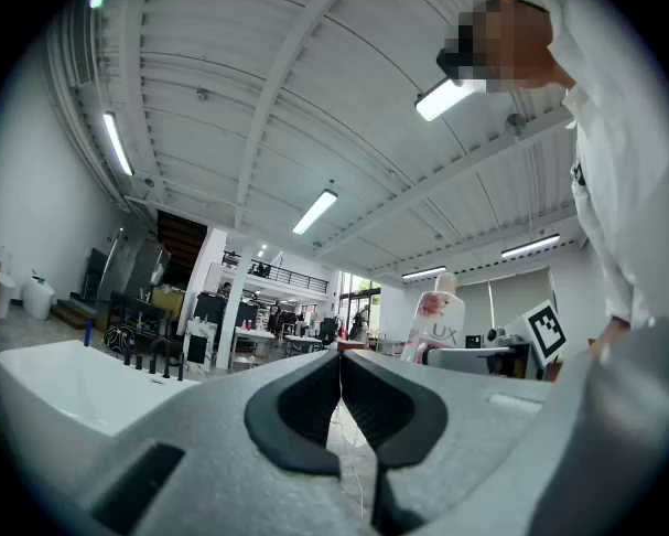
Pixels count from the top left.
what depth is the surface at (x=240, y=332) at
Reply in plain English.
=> Approximately 2.75m.
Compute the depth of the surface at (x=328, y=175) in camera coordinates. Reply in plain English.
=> Depth: 2.03m.
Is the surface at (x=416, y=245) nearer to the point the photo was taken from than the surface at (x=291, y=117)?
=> No
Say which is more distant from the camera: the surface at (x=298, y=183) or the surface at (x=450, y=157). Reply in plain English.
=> Probably the surface at (x=298, y=183).
